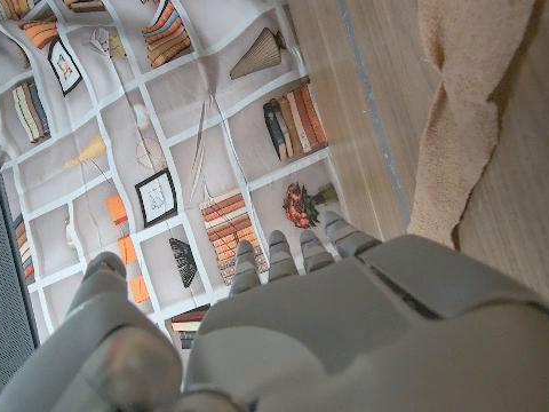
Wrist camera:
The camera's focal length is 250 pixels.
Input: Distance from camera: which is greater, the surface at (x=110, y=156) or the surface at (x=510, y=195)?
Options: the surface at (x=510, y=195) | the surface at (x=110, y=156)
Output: the surface at (x=110, y=156)
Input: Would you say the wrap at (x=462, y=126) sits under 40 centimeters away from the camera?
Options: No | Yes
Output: Yes
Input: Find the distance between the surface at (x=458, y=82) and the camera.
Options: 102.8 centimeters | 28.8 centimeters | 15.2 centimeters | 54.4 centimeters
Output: 15.2 centimeters
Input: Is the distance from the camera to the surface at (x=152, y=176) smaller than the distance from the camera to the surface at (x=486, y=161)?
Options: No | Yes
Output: No
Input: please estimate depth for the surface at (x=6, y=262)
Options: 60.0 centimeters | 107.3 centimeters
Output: 107.3 centimeters
